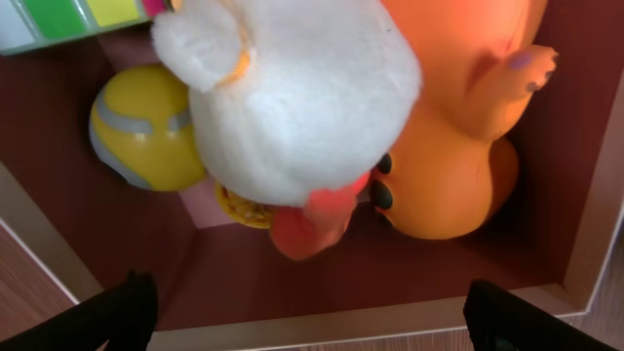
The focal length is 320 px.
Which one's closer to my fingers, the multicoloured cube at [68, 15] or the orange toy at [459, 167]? the orange toy
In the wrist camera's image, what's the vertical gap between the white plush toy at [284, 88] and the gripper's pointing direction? up: 5.7 centimetres
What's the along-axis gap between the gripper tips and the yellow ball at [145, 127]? 4.5 centimetres
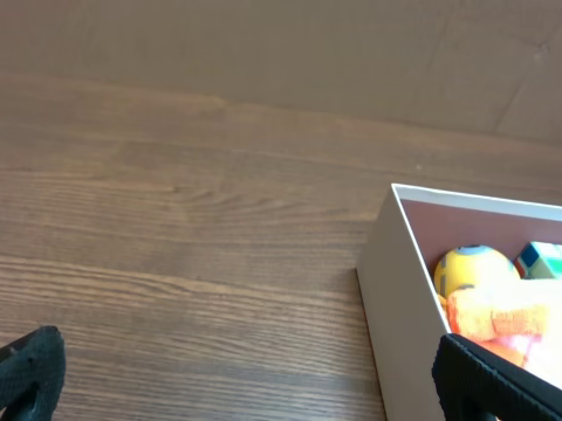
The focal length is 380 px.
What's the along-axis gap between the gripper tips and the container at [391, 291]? 13.3 centimetres
